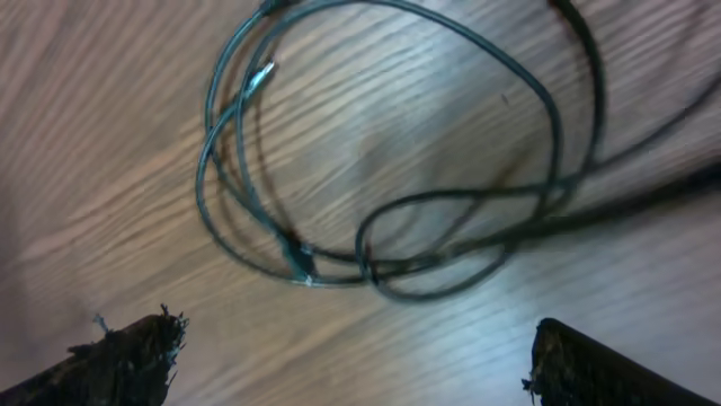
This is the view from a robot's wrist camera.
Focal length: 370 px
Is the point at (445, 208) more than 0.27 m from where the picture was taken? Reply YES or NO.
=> NO
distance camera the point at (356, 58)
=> The camera is 0.198 m from the point at (356, 58).
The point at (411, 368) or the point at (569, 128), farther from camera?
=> The point at (411, 368) is more distant.
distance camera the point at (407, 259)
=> It's 0.227 m away.
